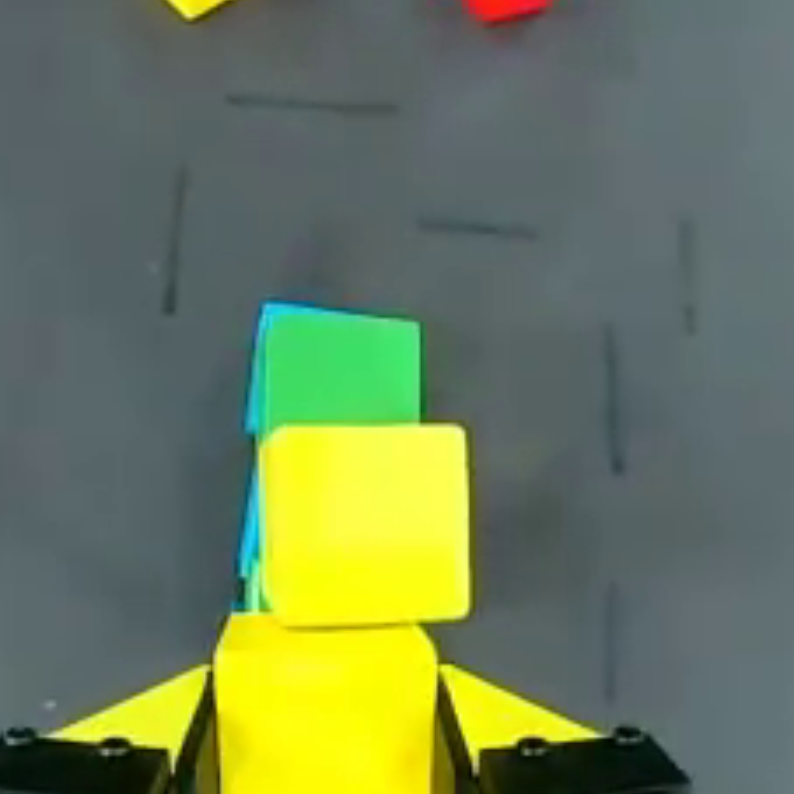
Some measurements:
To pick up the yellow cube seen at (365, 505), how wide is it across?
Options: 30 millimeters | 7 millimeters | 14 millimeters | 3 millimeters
30 millimeters
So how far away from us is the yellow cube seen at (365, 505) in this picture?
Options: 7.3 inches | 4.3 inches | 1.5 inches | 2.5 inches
4.3 inches
